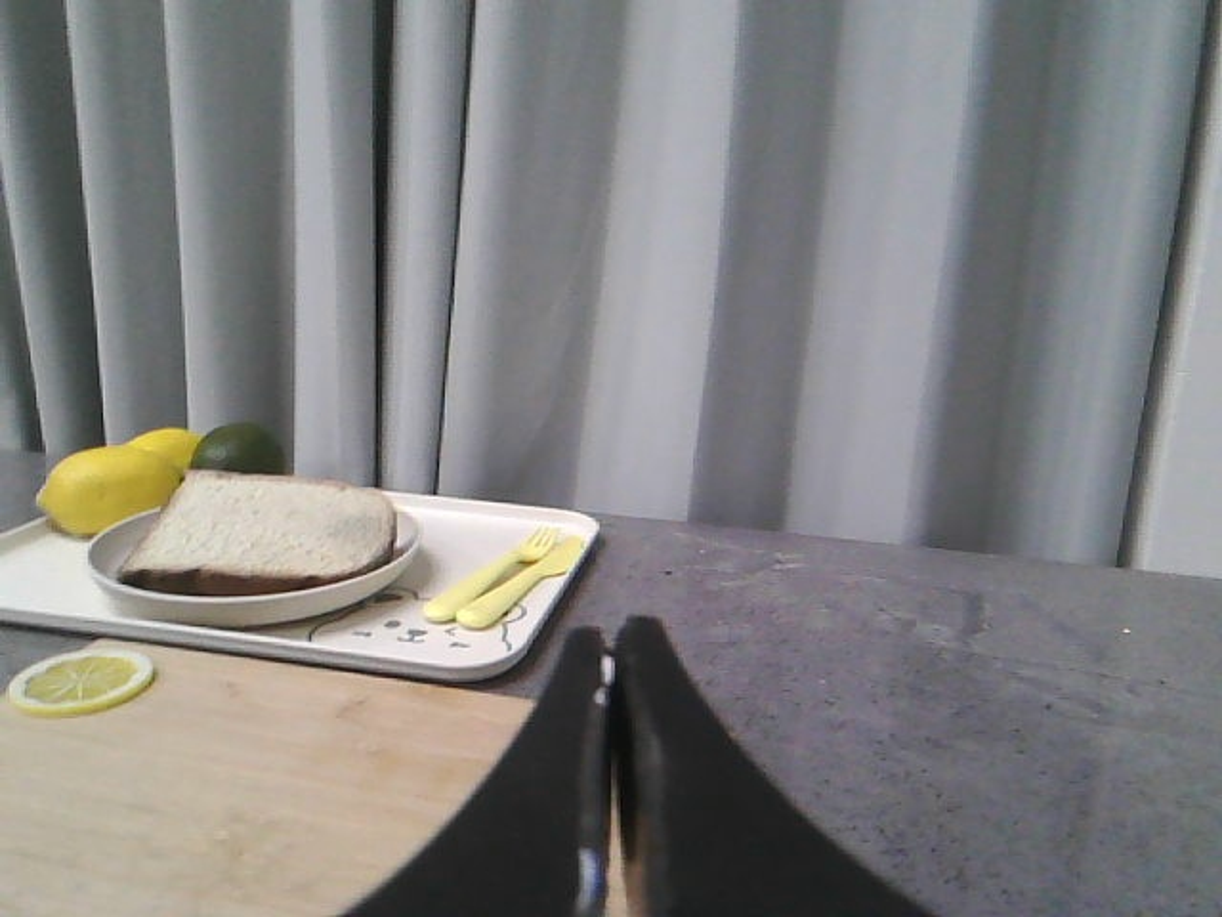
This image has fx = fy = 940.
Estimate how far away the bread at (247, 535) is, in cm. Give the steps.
Actual size ≈ 13.6 cm
Endpoints: (152, 529), (392, 545)
Apparent size = √((392 - 152)² + (545 - 529)²) = 241 px
Distance from the camera = focal length · actual size / apparent size = 940 · 13.6 / 241 = 53.0 cm
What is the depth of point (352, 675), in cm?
46.3
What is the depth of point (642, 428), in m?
0.80
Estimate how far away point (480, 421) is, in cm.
79.4
